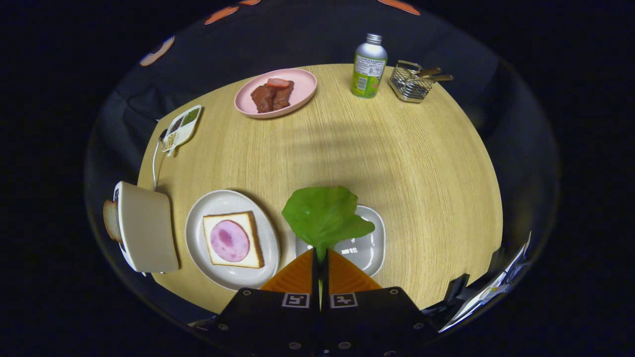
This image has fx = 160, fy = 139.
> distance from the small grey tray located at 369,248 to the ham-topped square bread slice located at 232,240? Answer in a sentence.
The distance of the small grey tray located at 369,248 from the ham-topped square bread slice located at 232,240 is about 22.5 centimetres.
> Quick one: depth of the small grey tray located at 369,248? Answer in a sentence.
The camera sees the small grey tray located at 369,248 at a depth of 23.2 centimetres.
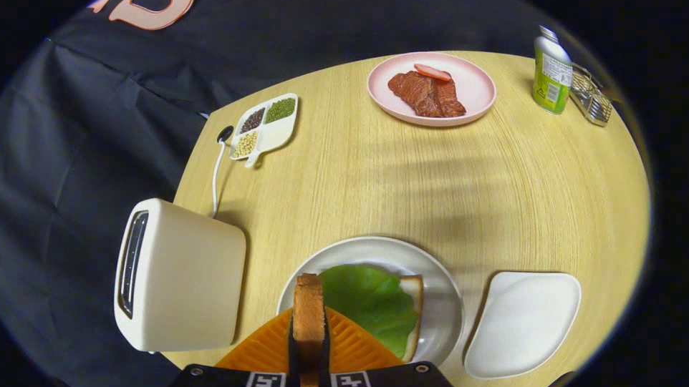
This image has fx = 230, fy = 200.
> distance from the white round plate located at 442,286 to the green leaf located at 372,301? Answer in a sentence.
The distance of the white round plate located at 442,286 from the green leaf located at 372,301 is about 7.3 centimetres.
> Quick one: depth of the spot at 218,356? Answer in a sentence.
The camera sees the spot at 218,356 at a depth of 24.8 centimetres.
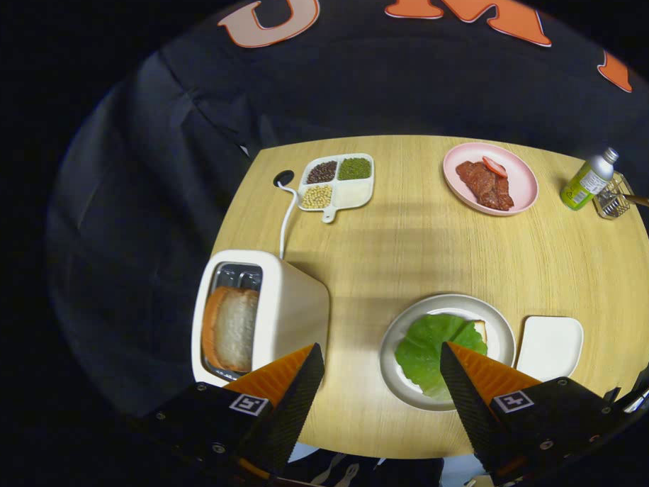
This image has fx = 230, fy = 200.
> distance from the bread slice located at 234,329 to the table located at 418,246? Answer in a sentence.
The distance of the bread slice located at 234,329 from the table located at 418,246 is about 31.1 centimetres.
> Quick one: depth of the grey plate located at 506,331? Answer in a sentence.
The camera sees the grey plate located at 506,331 at a depth of 23.2 centimetres.
